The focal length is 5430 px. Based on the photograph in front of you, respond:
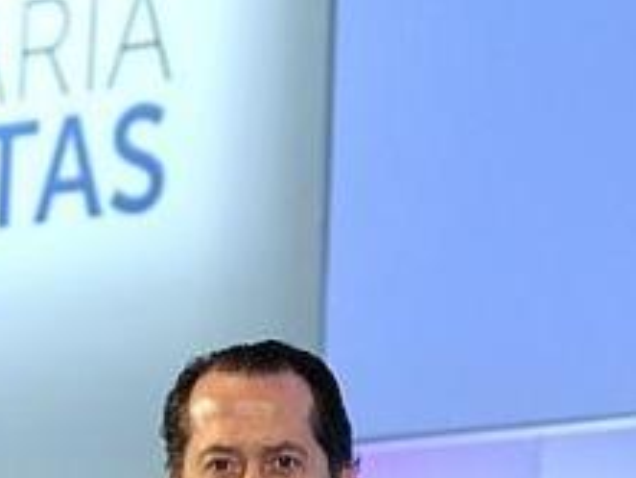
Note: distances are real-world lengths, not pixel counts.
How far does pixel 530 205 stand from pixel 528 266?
0.30 feet

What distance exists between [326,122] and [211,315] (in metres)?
0.45

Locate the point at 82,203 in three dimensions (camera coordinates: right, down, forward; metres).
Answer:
(-0.40, -0.06, 9.26)

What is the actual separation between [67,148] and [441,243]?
1.11 meters

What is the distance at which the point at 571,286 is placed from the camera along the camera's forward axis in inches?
318

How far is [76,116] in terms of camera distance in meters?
9.23

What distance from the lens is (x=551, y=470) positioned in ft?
26.6

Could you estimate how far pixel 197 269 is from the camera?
9006 millimetres

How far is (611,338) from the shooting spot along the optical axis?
7.97 metres

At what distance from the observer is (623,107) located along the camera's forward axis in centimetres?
805

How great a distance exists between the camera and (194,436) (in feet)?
21.1

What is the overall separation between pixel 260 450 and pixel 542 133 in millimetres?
1927

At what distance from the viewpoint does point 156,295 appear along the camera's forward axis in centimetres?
911

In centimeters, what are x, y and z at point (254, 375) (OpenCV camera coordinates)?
(-8, 16, 644)

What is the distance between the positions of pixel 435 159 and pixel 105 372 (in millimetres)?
1030

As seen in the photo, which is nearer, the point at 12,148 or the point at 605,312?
the point at 605,312

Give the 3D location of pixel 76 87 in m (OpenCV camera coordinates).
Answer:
(-0.41, -0.26, 9.24)

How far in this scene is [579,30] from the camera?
818cm

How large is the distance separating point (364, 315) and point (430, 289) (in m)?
0.18
